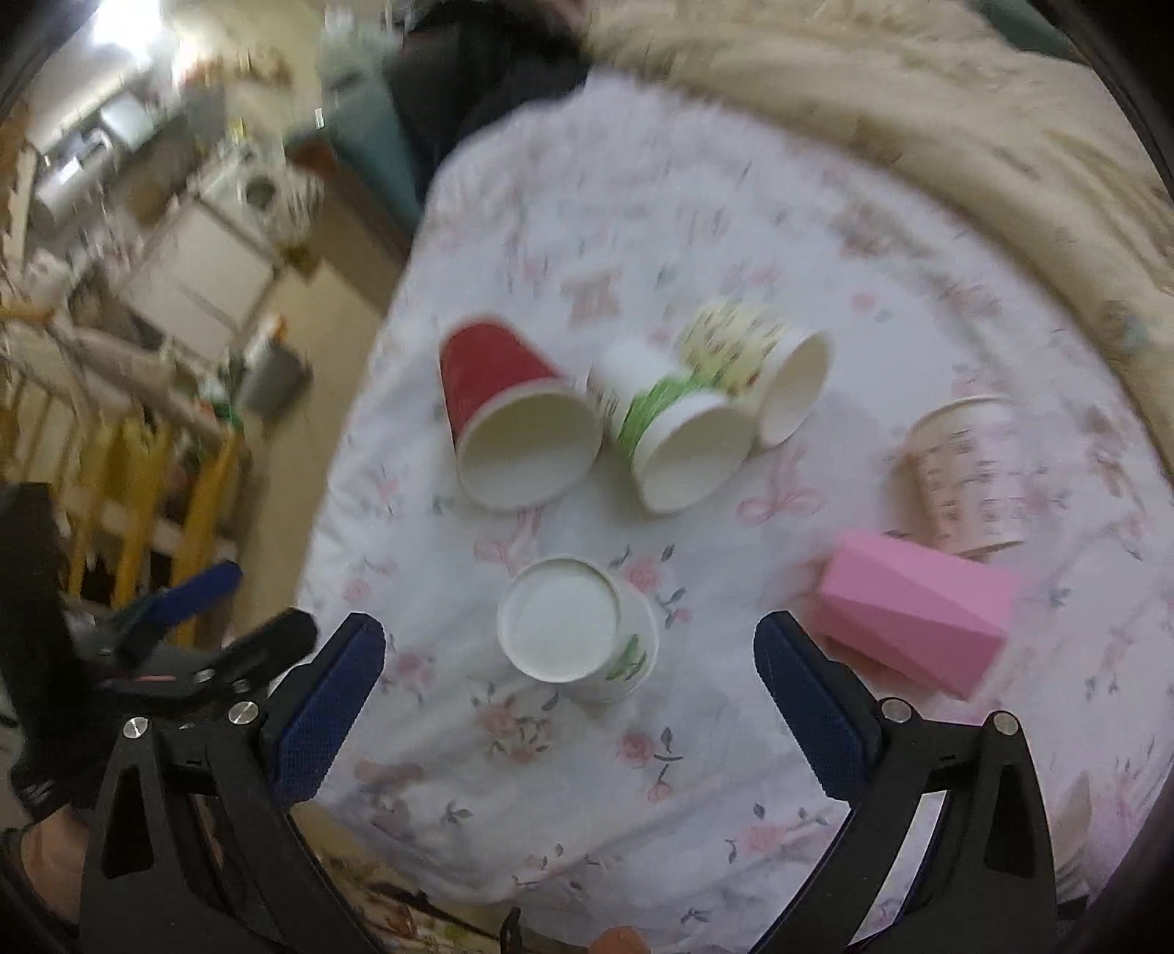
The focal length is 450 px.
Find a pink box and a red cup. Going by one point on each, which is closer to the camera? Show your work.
Pink box: pixel (916, 607), depth ~ 14.3 cm
Red cup: pixel (505, 426), depth ~ 25.6 cm
Comparison: 14.3 < 25.6
Closer: pink box
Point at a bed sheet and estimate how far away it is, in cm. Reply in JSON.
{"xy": [734, 770], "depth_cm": 18.1}
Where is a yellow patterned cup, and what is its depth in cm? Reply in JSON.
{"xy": [764, 374], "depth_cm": 20.8}
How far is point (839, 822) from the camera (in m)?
0.15
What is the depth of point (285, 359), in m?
1.29
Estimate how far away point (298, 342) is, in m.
1.54
